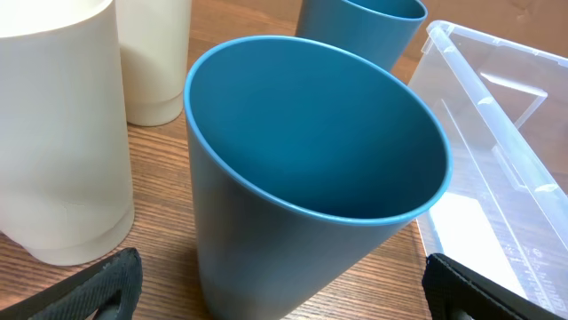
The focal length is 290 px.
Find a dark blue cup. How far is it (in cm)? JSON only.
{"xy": [310, 169], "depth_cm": 16.2}
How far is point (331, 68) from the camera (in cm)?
12.9
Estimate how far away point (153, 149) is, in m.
0.275
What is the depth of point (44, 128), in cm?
11.1
